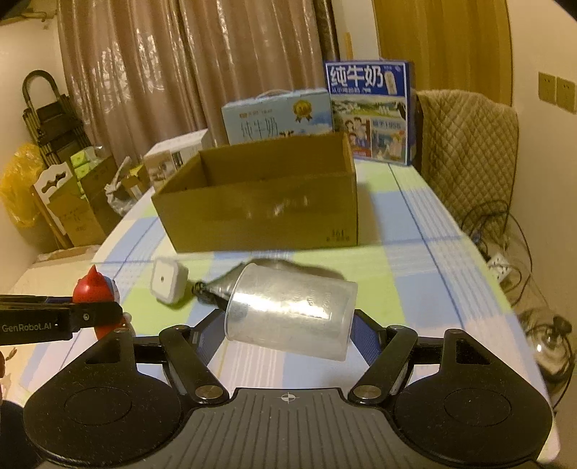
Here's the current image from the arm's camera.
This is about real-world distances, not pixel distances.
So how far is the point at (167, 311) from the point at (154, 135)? Looks like 169.3 centimetres.
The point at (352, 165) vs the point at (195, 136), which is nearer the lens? Closer: the point at (352, 165)
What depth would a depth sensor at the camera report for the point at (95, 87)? Maybe 134.6 centimetres.
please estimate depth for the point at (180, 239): The depth is 49.5 centimetres.
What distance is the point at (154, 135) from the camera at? The camera is 162.3 centimetres from the point at (154, 135).
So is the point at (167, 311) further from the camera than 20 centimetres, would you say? Yes
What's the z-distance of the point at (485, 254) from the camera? Around 79.0 centimetres.
